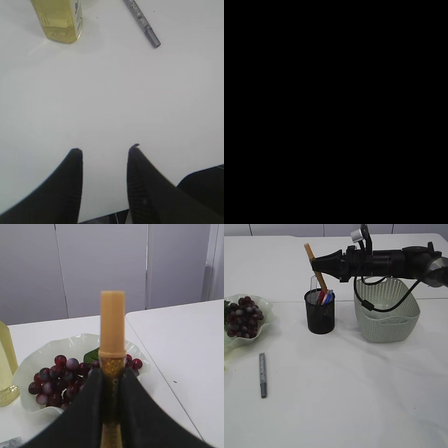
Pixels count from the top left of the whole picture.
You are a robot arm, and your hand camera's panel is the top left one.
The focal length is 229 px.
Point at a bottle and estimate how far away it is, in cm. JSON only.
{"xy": [59, 21], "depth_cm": 33.2}
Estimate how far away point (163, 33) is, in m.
0.398
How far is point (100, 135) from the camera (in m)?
0.356
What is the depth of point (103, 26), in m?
0.399
